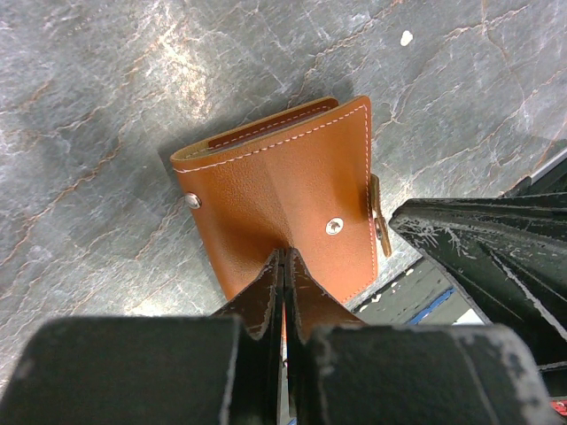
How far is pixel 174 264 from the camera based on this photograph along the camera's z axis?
0.14m

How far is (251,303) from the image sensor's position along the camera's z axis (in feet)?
0.29

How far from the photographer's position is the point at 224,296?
0.16 meters

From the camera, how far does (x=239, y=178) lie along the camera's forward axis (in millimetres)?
120

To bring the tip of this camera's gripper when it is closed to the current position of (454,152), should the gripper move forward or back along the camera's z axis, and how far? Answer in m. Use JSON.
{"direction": "forward", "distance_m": 0.064}

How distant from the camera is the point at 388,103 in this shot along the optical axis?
166mm

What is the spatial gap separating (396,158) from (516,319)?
93 millimetres

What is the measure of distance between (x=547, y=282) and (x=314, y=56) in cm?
12.0

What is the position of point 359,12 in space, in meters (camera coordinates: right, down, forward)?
(0.028, -0.080, 0.137)

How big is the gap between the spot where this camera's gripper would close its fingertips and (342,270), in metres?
0.04

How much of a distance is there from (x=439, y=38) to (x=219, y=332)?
18.1 cm

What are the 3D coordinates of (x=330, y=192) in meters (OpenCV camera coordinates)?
(0.017, -0.009, 0.144)

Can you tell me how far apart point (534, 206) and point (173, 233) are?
135 mm

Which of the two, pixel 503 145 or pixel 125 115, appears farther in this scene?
pixel 503 145

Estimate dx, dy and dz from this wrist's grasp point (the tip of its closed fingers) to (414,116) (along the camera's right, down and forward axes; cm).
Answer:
(6.7, -7.0, 3.0)

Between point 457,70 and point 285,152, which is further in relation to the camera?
point 457,70

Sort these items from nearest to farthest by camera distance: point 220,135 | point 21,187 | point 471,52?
point 21,187
point 220,135
point 471,52

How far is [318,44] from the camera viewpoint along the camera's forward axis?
0.13 m

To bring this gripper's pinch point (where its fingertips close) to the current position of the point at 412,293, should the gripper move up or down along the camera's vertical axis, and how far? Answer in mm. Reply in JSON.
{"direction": "down", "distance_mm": 41}

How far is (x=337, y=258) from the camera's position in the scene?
16.5cm

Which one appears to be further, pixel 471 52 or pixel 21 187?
pixel 471 52

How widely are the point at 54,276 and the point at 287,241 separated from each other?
85 mm

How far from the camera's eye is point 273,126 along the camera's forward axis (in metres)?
0.13

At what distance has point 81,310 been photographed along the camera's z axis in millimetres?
129

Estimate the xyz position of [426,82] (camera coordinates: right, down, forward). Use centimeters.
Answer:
(6.9, -6.6, 17.4)

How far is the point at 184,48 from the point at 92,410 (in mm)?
108

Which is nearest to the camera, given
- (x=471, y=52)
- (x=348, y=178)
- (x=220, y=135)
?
(x=220, y=135)
